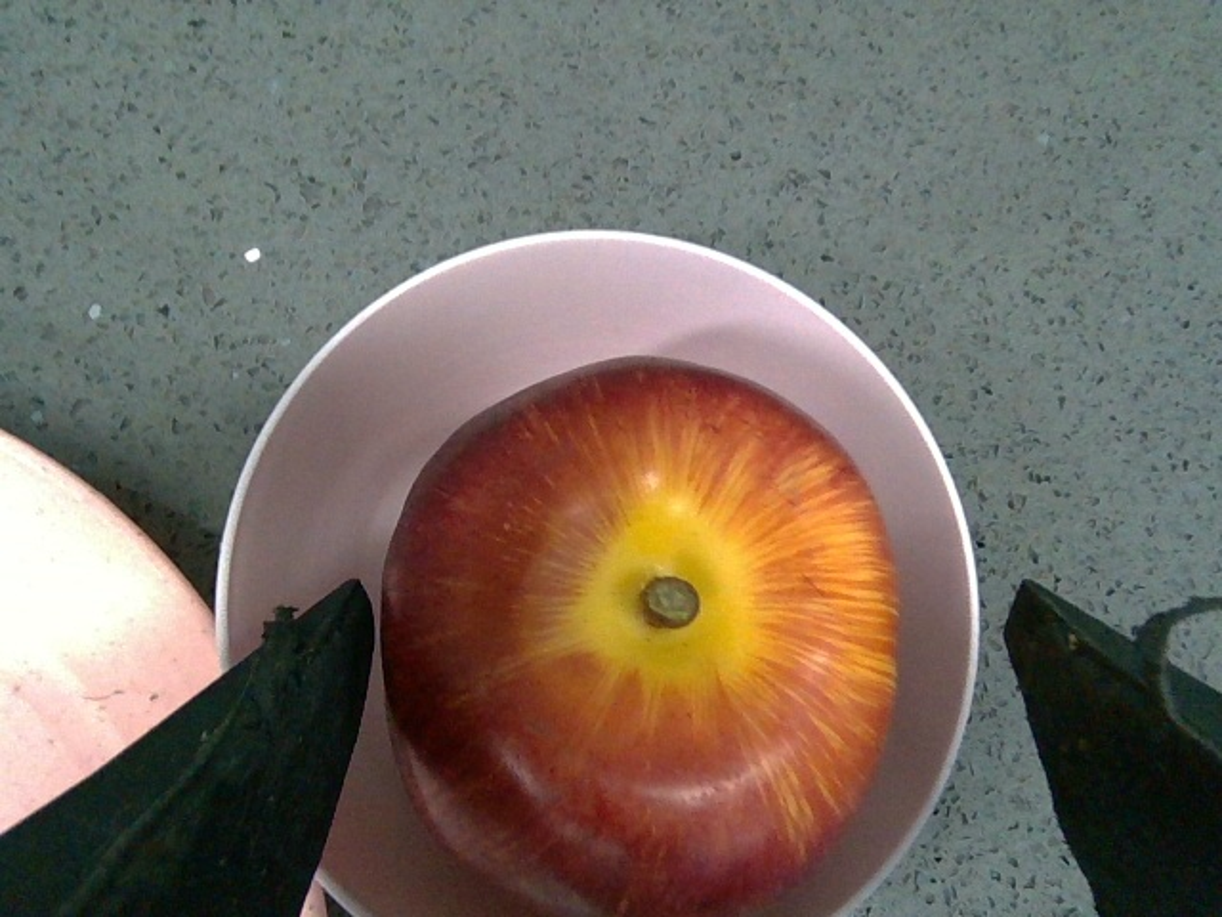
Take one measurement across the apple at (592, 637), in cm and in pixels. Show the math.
Physical size ≈ 6.3 cm
Opposite edges: (382, 637), (894, 637)
Size in the image = 894 − 382 = 512 px
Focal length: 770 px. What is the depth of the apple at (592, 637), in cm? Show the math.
Distance from the camera = focal length × physical size / size in the image = 770 × 6.3 / 512 = 9.5 cm
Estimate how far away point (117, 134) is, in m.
0.175
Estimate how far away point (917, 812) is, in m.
0.109
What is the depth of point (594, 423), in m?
0.097
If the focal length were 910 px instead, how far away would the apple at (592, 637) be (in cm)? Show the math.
Distance from the camera = focal length × physical size / size in the image = 910 × 6.3 / 512 = 11.2 cm
